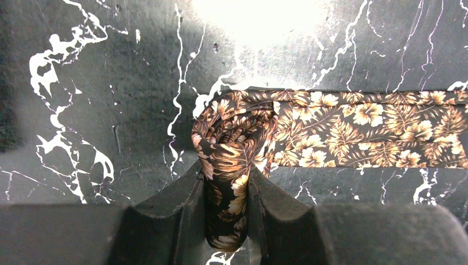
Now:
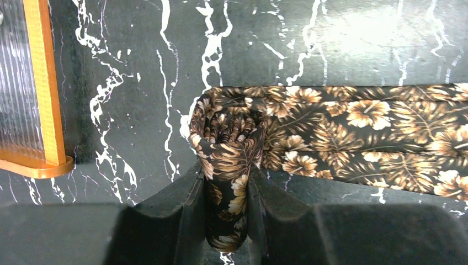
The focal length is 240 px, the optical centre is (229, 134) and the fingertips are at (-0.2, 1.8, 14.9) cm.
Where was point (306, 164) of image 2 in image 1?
[318, 157]
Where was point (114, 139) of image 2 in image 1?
[79, 119]
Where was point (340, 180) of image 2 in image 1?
[340, 167]
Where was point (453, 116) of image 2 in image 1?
[418, 115]
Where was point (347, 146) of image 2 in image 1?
[352, 140]
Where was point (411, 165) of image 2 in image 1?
[388, 149]
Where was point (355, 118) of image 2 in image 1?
[358, 118]
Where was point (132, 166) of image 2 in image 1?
[108, 155]
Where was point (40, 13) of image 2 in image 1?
out of view
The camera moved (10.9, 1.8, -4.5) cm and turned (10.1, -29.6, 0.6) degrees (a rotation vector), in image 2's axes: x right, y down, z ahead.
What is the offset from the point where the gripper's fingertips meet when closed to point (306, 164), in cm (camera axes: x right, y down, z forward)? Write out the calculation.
In image 1: (318, 157)
Lens distortion: small
Corrected for the turn = (318, 157) rotated by (-10.1, 29.6, -0.6) degrees = (526, 221)
Parallax in x = 526 − 306 = 220 px
Pixels from centre = 526 − 229 = 297 px
Depth = (focal length × move right − pixels from centre × move ahead) / parallax = (240 × 10.9 − 297 × (-4.5)) / 220 = (2616 − (-1336.5)) / 220 = 3952.5 / 220 = 18.0 cm
Right of the camera = (x − centre x) × depth / focal length = (306 − 229) × 18.0 / 240 = 5.8 cm
Down from the camera = (y − centre y) × depth / focal length = (164 − 134) × 18.0 / 240 = 2.2 cm
From the fingertips = (right, down, depth) − fingertips = (5.8, 2.2, 18.0) − (-0.2, 1.8, 14.9) = (6.0, 0.4, 3.1) cm
Would closing now pinch that exact spot? no
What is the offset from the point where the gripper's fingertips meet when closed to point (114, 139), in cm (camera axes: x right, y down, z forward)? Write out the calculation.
In image 1: (79, 119)
Lens distortion: small
Corrected for the turn = (79, 119) rotated by (-10.1, 29.6, -0.6) degrees = (219, 162)
Parallax in x = 219 − 114 = 105 px
Pixels from centre = 219 − 229 = -10 px
Depth = (focal length × move right − pixels from centre × move ahead) / parallax = (240 × 10.9 − (-10) × (-4.5)) / 105 = (2616 − 45) / 105 = 2571 / 105 = 24.5 cm
Right of the camera = (x − centre x) × depth / focal length = (114 − 229) × 24.5 / 240 = -11.7 cm
Down from the camera = (y − centre y) × depth / focal length = (139 − 134) × 24.5 / 240 = 0.5 cm
From the fingertips = (right, down, depth) − fingertips = (-11.7, 0.5, 24.5) − (-0.2, 1.8, 14.9) = (-11.5, -1.3, 9.6) cm
Would closing now pinch that exact spot? no
